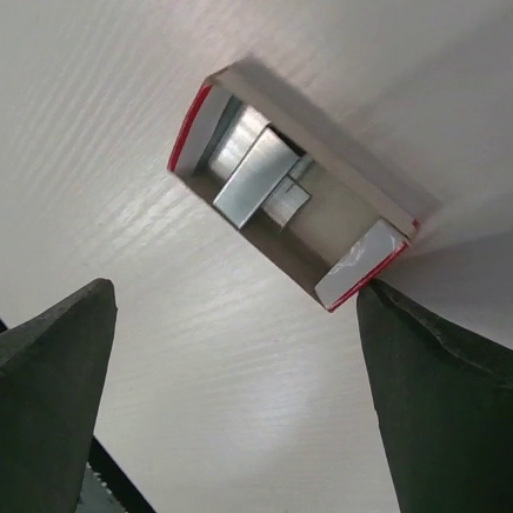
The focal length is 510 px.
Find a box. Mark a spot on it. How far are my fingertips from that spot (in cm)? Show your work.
Where the fingertips would meet: pixel (236, 289), depth ≈ 14.9 cm
Box: pixel (270, 162), depth ≈ 13.9 cm
Forward = object depth − fingertip depth = 13.9 − 14.9 = -1.0 cm
Right of the fingertips ≈ 0.9 cm
Down from the fingertips ≈ -3.6 cm
Distance = √(forward² + right² + down²) = √((-1.0)² + 0.9² + (-3.6)²) = 3.8 cm
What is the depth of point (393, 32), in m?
0.112
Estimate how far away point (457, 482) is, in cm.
8.4
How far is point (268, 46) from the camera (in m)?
0.130
